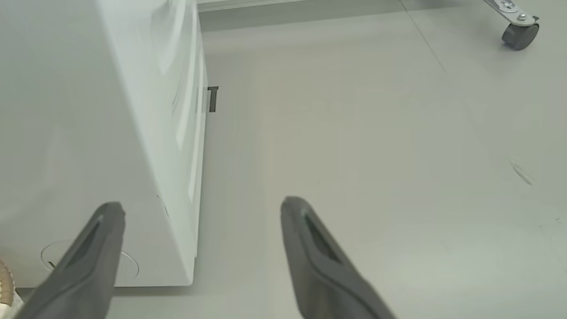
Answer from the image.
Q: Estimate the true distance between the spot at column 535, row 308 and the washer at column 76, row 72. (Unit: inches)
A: 21.2 in.
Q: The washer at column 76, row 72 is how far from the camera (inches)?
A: 9.2 in.
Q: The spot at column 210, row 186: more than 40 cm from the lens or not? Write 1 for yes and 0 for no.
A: 1
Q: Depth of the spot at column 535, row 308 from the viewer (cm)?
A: 49.8 cm.
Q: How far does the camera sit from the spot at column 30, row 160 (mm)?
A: 286 mm.
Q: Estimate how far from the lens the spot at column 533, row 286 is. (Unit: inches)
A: 20.3 in.
